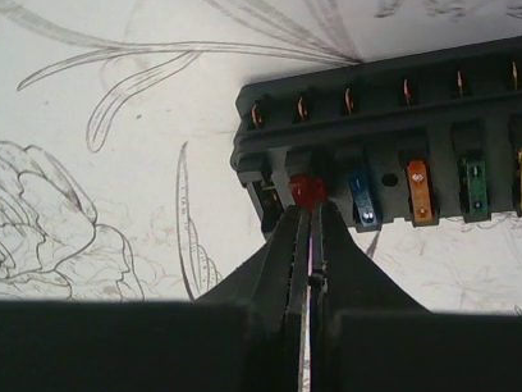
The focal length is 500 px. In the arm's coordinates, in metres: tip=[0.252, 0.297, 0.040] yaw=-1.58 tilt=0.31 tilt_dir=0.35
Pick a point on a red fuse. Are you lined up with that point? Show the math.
Red fuse: pixel (307, 190)
Where the gripper would land: (312, 145)
Offset right in the image ~ 0.003 m
Offset up in the image ~ 0.007 m (measured parallel to the ground, though from here the point appears below the landing spot)
Image right, in the arm's axes = (cos(yaw), sin(yaw)) = (cos(-1.58), sin(-1.58)) = (-0.009, -1.000)
Image up, in the arm's axes = (-sin(yaw), cos(yaw)) = (1.000, -0.009)
Move = offset right * image right + offset up * image up = 0.003 * (-0.009, -1.000) + 0.007 * (1.000, -0.009) = (0.007, -0.003) m
Target = tip + move = (0.252, 0.297) + (0.007, -0.003) = (0.259, 0.294) m
Distance to move = sqrt(0.007**2 + (-0.003)**2) = 0.008 m
Lined up (within 0.02 m)? 0.008 < 0.02, so yes
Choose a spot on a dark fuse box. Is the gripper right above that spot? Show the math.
Dark fuse box: pixel (427, 137)
Where the gripper would land: (312, 145)
Offset right in the image ~ 0.037 m
Offset up in the image ~ 0.022 m
Image right, in the arm's axes = (cos(yaw), sin(yaw)) = (cos(-1.58), sin(-1.58)) = (-0.009, -1.000)
Image up, in the arm's axes = (-sin(yaw), cos(yaw)) = (1.000, -0.009)
Move = offset right * image right + offset up * image up = 0.037 * (-0.009, -1.000) + 0.022 * (1.000, -0.009) = (0.022, -0.037) m
Target = tip + move = (0.252, 0.297) + (0.022, -0.037) = (0.274, 0.260) m
Distance to move = sqrt(0.022**2 + (-0.037)**2) = 0.043 m
Lined up (within 0.02 m)? 0.043 >= 0.02, so no
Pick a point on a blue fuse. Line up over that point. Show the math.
Blue fuse: pixel (358, 179)
Where the gripper would land: (312, 145)
Offset right in the image ~ 0.018 m
Offset up in the image ~ 0.009 m (measured parallel to the ground, though from here the point appears below the landing spot)
Image right, in the arm's axes = (cos(yaw), sin(yaw)) = (cos(-1.58), sin(-1.58)) = (-0.009, -1.000)
Image up, in the arm's axes = (-sin(yaw), cos(yaw)) = (1.000, -0.009)
Move = offset right * image right + offset up * image up = 0.018 * (-0.009, -1.000) + 0.009 * (1.000, -0.009) = (0.009, -0.018) m
Target = tip + move = (0.252, 0.297) + (0.009, -0.018) = (0.261, 0.279) m
Distance to move = sqrt(0.009**2 + (-0.018)**2) = 0.02012 m
Already lined up (within 0.02 m)? 0.02012 >= 0.02, so no
